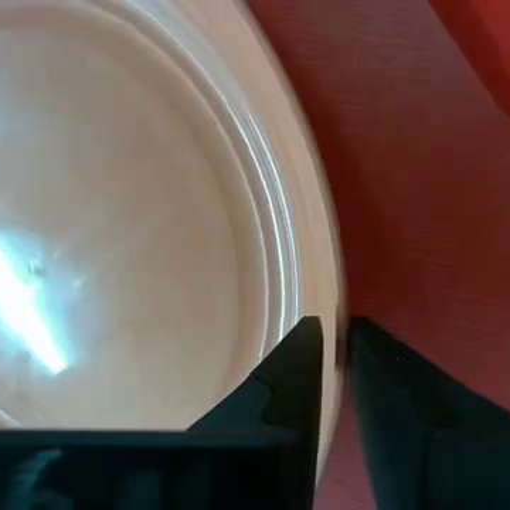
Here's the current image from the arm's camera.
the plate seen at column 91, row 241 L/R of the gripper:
Left.
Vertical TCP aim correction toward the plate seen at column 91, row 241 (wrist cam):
Up.
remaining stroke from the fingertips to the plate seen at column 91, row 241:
0.039 meters.
